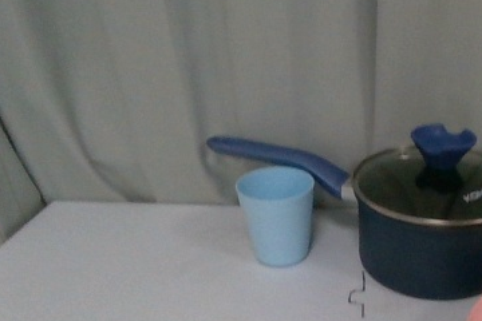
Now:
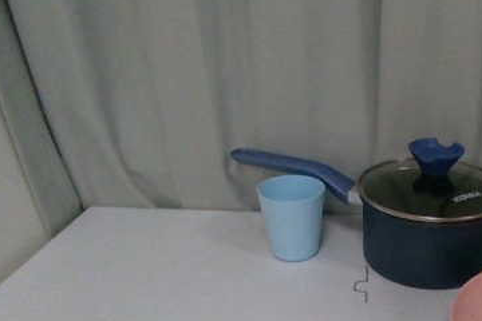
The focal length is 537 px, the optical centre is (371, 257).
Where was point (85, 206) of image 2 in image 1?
[46, 200]
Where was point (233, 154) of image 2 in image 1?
[210, 143]
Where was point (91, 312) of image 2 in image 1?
out of view
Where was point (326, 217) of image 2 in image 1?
[316, 213]
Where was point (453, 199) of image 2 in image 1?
[463, 198]
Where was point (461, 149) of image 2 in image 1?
[472, 137]
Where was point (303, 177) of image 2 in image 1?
[289, 170]
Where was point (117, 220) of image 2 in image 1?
[82, 217]
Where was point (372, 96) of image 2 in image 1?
[369, 75]
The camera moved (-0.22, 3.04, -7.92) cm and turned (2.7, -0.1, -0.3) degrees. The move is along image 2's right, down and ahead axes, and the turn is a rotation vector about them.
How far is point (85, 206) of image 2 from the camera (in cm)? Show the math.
Match in image 1: (46, 200)
Lens distortion: small
Without the rotation = (46, 200) rotated by (-2.7, 0.1, 0.3) degrees = (49, 224)
Parallax in x = 49 - 85 = -36 px
Pixels from centre = 49 - 371 = -322 px
Depth = (focal length * move right - pixels from centre * move ahead) / parallax = (537 * (-0.22) - (-322) * (-7.92)) / (-36) = (-118.14 - 2550.24) / (-36) = -2668.38 / (-36) = 74.1 cm
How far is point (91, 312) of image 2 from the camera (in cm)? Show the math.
Match in image 1: out of view, so can't triangulate
Depth by eye ~ 54.1 cm
